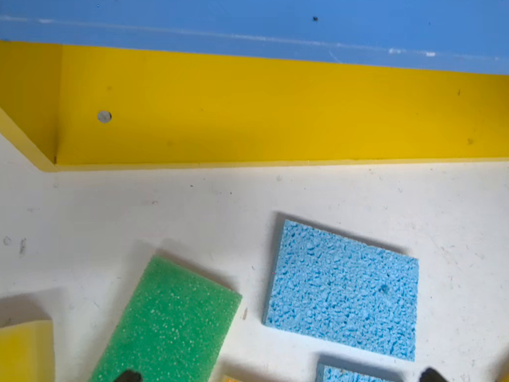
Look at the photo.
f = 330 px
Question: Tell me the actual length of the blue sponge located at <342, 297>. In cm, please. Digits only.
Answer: 11.9

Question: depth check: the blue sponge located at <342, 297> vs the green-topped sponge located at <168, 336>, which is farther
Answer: blue sponge

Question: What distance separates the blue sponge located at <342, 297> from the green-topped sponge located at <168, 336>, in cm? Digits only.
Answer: 12.7

